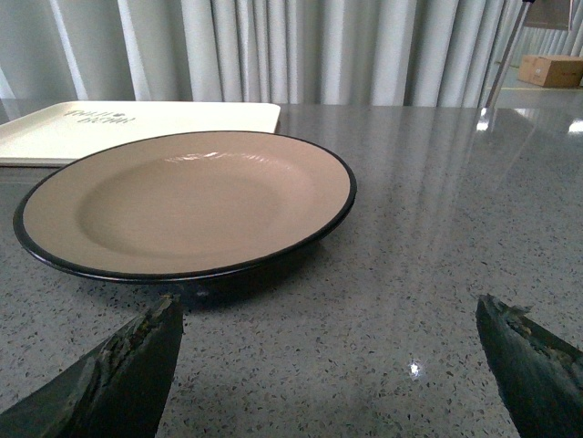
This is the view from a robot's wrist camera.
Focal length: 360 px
Distance from the spot at <563, 228> to the spot at <177, 234>?
Options: 0.101 metres | 0.179 metres | 0.553 metres | 0.314 metres

0.314 metres

I need to know which is nearer the camera, the spot at <199, 166> or the spot at <177, 234>.
Options: the spot at <199, 166> | the spot at <177, 234>

the spot at <177, 234>

What's the depth to the spot at <147, 209>?
Options: 0.979 metres | 0.431 metres | 0.286 metres | 0.650 metres

0.286 metres

Determine whether the spot at <256, 352> is positioned at a distance of less than 0.29 metres from the camera.
Options: Yes | No

Yes

Estimate the camera's range to the spot at <57, 81>.
Options: 0.323 metres | 0.482 metres | 0.719 metres

0.719 metres

